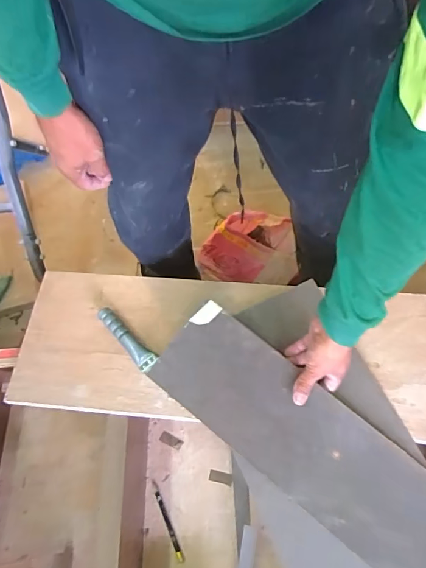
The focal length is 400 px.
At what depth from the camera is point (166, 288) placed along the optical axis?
0.751m

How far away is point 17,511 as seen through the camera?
2.440 feet

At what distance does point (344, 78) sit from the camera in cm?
51.2

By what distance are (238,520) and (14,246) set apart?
1.012 m

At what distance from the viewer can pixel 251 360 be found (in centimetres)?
62.3

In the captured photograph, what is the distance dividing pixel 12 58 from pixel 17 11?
0.049 m

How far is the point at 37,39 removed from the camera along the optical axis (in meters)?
0.446

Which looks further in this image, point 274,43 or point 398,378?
point 398,378

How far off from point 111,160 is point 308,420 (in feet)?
1.599

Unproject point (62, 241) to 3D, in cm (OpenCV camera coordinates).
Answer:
(-44.6, -12.4, 122.7)

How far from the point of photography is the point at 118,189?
2.087 feet

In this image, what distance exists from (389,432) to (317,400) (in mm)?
118

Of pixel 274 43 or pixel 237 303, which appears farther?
pixel 237 303

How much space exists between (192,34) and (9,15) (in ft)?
0.604

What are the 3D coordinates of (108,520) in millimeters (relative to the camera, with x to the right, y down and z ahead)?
(-155, 354, 584)

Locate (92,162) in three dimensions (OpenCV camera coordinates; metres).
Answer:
(-0.170, -0.170, 0.586)

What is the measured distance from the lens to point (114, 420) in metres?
0.666

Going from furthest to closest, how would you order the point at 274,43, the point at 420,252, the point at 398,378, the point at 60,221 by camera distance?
the point at 60,221 > the point at 398,378 > the point at 274,43 > the point at 420,252

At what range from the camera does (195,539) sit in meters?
0.697

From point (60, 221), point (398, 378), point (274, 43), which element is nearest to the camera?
point (274, 43)

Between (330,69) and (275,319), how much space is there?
1.229 feet

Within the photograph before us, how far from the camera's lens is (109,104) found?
0.545 meters

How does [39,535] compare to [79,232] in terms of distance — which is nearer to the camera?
[39,535]
